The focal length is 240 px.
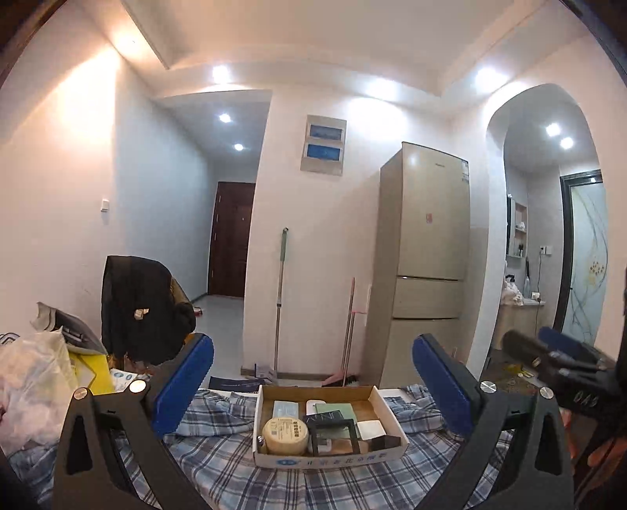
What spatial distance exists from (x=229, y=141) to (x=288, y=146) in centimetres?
176.7

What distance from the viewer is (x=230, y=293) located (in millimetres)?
4263

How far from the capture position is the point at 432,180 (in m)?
1.280

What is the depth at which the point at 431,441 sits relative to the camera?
314 millimetres

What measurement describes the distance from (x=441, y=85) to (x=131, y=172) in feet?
9.299

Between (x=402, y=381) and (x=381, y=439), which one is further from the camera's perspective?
(x=402, y=381)

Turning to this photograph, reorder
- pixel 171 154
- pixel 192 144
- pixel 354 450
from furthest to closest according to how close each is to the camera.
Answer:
pixel 192 144 > pixel 171 154 > pixel 354 450

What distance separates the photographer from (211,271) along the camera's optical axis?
4.234 m

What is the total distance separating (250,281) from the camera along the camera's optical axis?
1.726 metres

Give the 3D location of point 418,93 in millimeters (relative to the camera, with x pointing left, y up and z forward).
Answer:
(-890, 1448, 1519)

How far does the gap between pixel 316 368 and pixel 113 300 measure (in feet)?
5.079

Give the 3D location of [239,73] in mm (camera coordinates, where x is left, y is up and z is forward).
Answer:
(622, 1607, 1480)

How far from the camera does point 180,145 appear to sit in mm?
2451

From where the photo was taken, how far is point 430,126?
69.51 inches

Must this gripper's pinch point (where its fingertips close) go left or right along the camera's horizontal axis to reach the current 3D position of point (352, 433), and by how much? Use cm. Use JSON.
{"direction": "right", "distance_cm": 6.2}

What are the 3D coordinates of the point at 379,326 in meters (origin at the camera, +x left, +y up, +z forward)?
(-0.437, -0.407, 1.516)

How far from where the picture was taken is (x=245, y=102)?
187.6cm

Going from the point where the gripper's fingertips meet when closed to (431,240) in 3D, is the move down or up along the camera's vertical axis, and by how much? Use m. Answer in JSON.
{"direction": "up", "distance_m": 0.181}

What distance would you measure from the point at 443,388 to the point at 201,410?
1.376 ft

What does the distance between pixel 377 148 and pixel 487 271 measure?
128.3 centimetres

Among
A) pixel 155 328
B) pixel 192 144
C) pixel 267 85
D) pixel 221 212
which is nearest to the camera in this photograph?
pixel 155 328

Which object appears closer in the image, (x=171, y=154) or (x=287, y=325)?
(x=287, y=325)

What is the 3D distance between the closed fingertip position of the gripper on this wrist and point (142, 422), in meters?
0.099

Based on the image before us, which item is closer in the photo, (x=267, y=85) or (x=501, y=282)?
(x=501, y=282)

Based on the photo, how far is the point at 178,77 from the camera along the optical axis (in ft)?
4.584

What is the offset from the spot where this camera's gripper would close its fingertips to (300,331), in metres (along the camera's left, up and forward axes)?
(0.097, -0.462, 1.631)

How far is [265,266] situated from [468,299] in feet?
5.164
